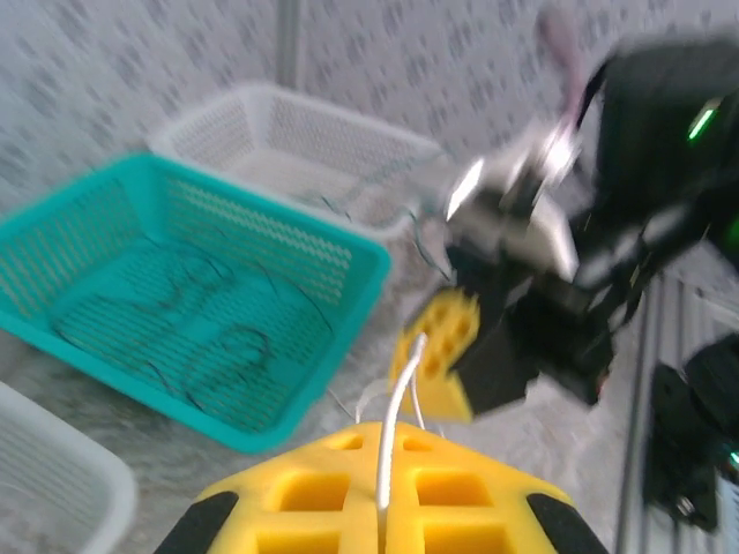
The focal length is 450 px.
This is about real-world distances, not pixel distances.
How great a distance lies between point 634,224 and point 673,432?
36.3 centimetres

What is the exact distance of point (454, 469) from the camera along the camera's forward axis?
71mm

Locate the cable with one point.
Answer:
(400, 387)

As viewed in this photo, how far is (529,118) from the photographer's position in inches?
27.47

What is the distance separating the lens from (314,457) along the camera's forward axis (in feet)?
0.244

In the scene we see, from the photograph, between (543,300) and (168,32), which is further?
(168,32)

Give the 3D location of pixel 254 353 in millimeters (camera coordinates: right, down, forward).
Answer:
(-131, 82, 490)

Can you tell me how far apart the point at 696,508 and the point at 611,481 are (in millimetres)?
79

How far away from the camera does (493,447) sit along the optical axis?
0.464 m

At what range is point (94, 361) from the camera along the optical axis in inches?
13.49

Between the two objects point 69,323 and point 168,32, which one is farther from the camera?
point 168,32

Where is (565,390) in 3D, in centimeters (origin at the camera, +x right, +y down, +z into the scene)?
(9.5, 5.6, 22.4)

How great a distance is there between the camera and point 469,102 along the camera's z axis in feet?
2.390

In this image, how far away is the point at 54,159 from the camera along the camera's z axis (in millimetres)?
542

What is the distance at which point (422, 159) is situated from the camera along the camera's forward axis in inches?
27.34

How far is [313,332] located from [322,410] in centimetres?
9.7

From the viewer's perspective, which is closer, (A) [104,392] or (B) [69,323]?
(A) [104,392]

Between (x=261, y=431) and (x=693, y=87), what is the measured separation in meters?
0.411
